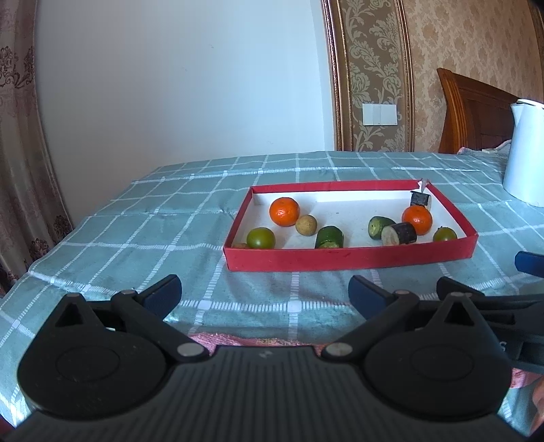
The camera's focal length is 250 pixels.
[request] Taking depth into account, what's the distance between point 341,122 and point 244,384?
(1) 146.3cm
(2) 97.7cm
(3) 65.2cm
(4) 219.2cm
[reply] 2
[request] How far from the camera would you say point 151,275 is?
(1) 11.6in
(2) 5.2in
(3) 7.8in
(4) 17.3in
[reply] 1
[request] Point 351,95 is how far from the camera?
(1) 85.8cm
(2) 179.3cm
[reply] 1
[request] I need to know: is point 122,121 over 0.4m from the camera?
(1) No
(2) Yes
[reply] 2
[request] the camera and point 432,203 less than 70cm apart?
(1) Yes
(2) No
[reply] 1
